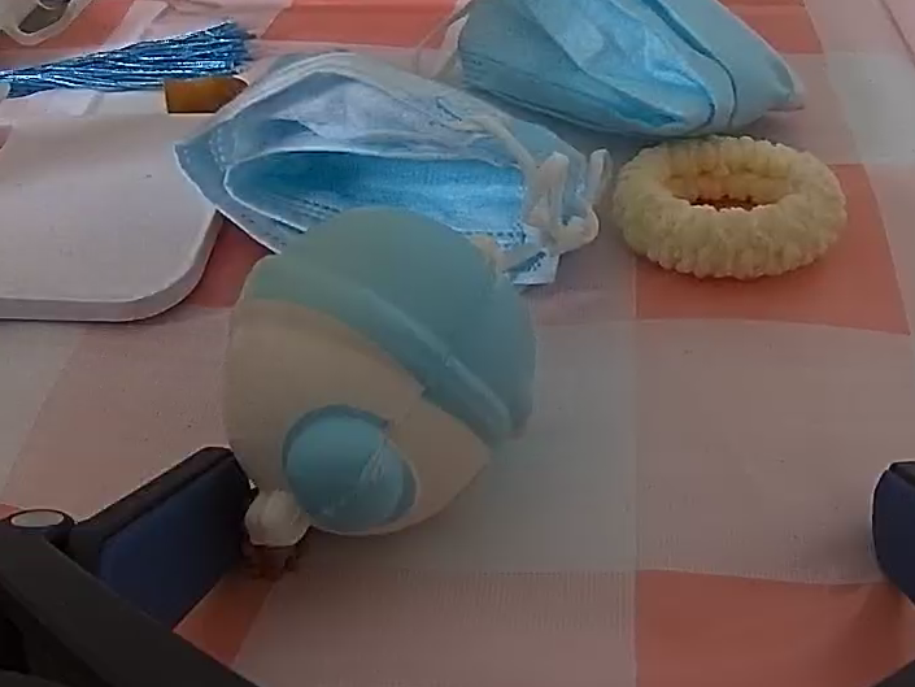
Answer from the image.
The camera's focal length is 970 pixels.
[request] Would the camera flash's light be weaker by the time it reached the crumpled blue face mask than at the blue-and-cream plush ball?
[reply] Yes.
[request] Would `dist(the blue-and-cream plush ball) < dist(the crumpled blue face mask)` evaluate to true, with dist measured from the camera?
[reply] Yes.
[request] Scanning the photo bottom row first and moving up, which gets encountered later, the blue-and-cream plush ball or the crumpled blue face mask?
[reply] The crumpled blue face mask.
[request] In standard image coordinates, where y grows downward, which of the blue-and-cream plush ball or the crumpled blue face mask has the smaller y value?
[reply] The crumpled blue face mask.
